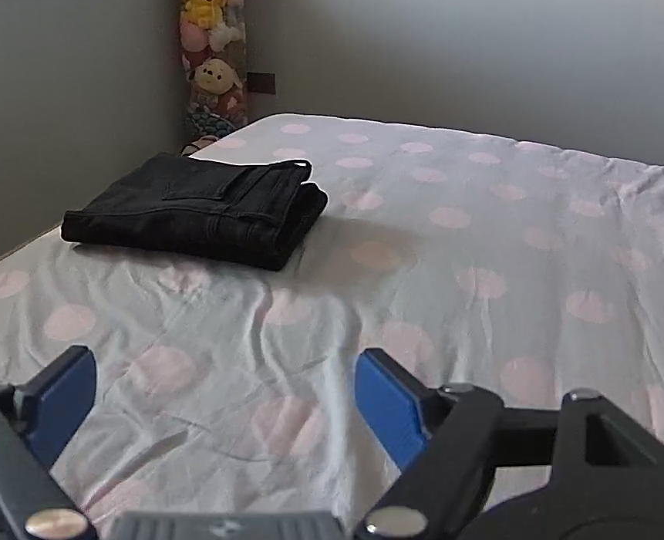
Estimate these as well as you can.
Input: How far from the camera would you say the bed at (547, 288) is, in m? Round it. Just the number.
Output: 0.75
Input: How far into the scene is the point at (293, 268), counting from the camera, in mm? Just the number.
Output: 759
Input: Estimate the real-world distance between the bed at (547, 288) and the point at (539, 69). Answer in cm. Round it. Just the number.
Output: 136
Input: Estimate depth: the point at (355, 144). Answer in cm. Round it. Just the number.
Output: 127
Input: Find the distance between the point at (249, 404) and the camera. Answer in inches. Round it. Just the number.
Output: 21
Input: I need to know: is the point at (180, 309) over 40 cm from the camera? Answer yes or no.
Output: yes
